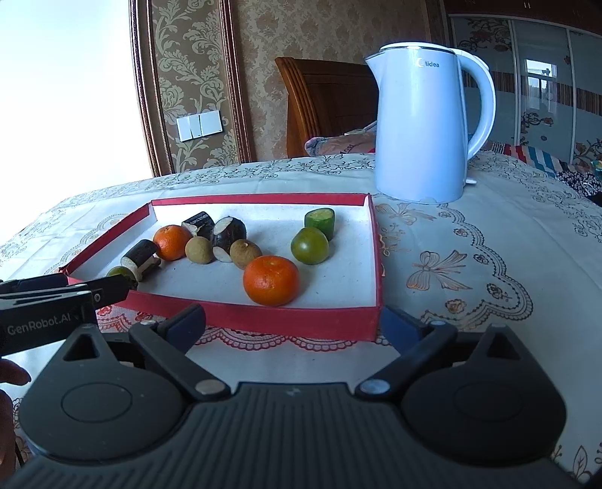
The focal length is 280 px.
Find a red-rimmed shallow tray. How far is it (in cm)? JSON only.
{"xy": [348, 277], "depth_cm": 24.2}
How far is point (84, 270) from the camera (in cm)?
26.6
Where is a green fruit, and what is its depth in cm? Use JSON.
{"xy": [310, 243], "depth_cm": 24.9}
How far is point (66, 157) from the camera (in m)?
0.724
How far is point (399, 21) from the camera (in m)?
1.606
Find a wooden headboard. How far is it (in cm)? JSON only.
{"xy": [333, 99], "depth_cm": 127.3}
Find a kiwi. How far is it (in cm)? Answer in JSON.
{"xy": [243, 252], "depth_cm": 25.1}
